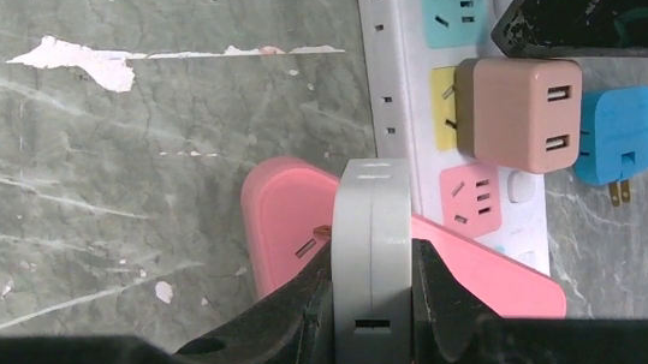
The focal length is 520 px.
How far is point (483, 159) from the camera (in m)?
0.206
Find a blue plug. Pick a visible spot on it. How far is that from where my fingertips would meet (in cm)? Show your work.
Where the fingertips would meet: at (382, 249), depth ≈ 14.9 cm
Blue plug: at (617, 111), depth ≈ 31.0 cm
Ahead = object depth − fingertip depth = 31.0 − 14.9 = 16.1 cm
Right of the fingertips ≈ 13.4 cm
Down from the fingertips ≈ -6.2 cm
Distance = √(ahead² + right² + down²) = √(16.1² + 13.4² + (-6.2)²) = 21.8 cm
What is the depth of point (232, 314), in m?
0.206
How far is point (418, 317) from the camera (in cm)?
9.0
